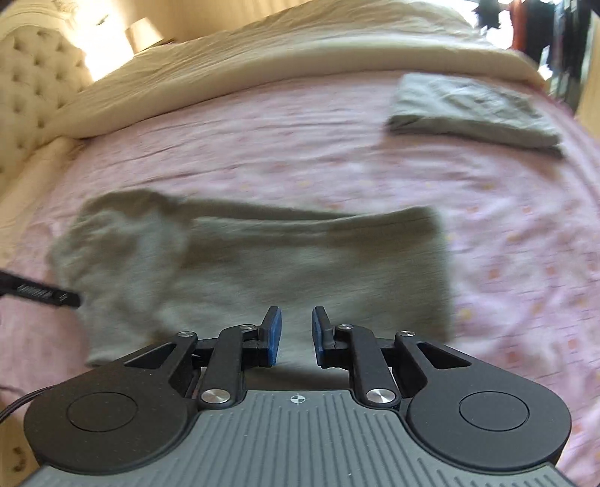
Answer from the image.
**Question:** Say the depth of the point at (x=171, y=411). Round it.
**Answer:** About 2 inches.

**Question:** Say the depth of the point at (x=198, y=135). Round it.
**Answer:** About 21 inches.

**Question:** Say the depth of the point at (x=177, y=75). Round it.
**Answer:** About 29 inches.

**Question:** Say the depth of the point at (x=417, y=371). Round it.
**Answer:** About 3 inches.

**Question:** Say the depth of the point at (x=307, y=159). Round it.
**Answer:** About 15 inches.

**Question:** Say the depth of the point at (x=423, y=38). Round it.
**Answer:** About 22 inches.

